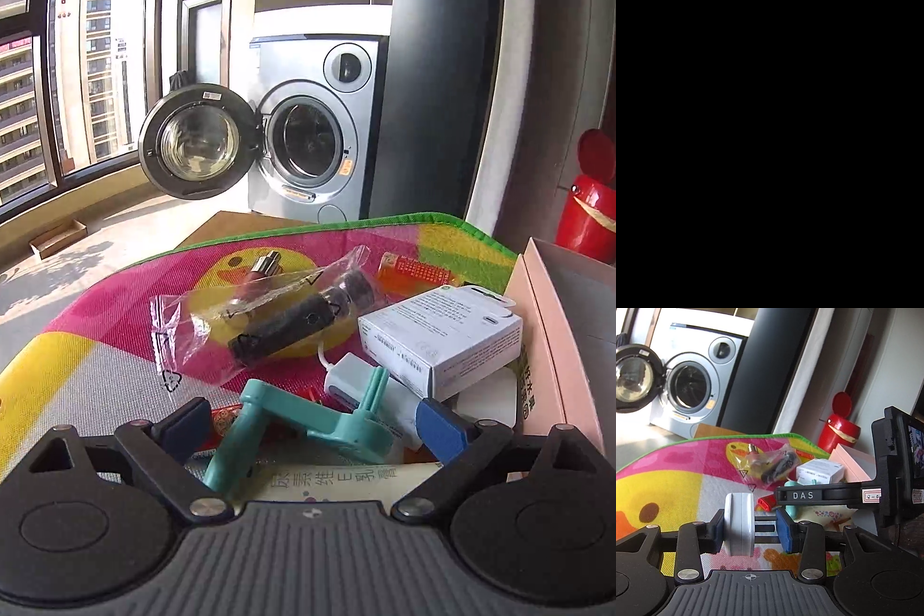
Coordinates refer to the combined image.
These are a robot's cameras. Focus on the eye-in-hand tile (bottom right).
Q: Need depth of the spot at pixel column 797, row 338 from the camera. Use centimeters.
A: 111.8 cm.
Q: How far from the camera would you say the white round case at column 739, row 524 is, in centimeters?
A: Looks like 12.6 cm.
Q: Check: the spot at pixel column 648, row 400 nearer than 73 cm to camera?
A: no
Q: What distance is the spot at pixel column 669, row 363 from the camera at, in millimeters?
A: 1286 mm.
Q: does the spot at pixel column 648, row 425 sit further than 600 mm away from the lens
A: yes
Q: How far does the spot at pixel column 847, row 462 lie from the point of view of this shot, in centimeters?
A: Its depth is about 39.1 cm.
